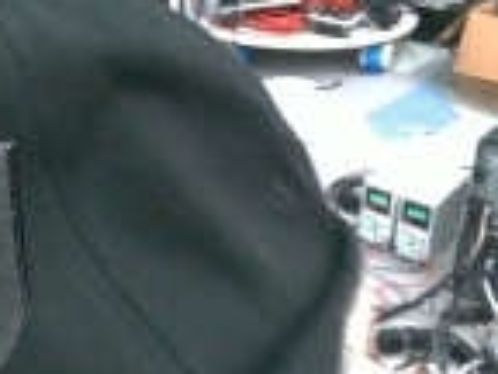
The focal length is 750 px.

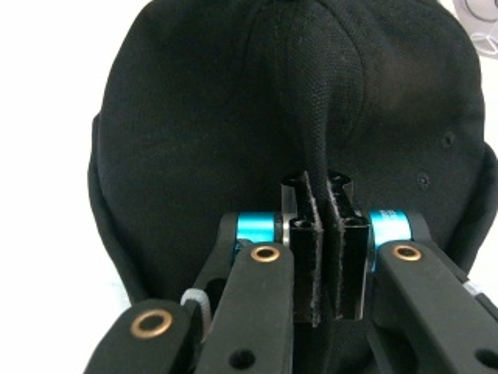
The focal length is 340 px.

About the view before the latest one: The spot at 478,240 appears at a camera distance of 5.0 ft.
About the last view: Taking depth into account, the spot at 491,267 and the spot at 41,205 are 0.8 ft apart.
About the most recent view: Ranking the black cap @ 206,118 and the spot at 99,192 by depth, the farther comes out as the spot at 99,192.
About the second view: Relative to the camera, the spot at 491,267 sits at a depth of 0.6 ft.
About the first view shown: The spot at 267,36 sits 9.2 ft from the camera.
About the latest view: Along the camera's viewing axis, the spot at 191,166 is 0.5 ft out.
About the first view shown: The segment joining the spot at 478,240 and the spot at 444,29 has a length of 5.9 ft.
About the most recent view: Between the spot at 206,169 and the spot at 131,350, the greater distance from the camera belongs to the spot at 206,169.
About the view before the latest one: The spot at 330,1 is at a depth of 9.3 ft.
